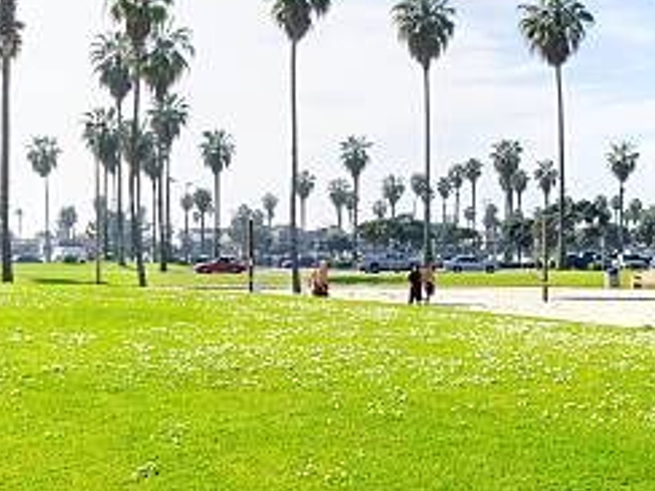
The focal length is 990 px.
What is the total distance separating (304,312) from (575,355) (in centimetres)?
1264

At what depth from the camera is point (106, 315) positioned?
94.8ft

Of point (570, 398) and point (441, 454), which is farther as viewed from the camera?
point (570, 398)

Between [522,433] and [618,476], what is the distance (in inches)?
85.7

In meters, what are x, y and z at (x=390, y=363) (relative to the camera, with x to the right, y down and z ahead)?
(1.23, 2.26, 18.90)

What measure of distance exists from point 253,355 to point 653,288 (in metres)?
44.0

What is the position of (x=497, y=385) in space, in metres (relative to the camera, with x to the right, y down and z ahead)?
(2.84, 2.32, 16.25)

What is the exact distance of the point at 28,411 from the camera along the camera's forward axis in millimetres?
14825

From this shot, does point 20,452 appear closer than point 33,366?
Yes

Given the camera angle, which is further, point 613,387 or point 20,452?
point 613,387

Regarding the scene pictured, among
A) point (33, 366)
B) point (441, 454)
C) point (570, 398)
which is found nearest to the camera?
point (441, 454)

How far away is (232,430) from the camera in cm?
1340

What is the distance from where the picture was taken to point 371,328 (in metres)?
26.1

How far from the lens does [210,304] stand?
3333 cm

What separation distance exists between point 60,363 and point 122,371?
58.8 inches

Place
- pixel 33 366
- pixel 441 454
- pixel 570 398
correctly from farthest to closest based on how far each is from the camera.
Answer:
pixel 33 366, pixel 570 398, pixel 441 454

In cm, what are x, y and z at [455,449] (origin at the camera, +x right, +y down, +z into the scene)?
(157, 250, 1205)

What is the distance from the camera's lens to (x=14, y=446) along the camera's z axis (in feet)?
42.1

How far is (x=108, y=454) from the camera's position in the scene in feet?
40.7

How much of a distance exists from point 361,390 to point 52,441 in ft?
16.3

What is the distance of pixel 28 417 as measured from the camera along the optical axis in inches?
570

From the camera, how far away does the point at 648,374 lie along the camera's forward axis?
17.1 m

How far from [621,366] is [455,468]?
7.93 meters
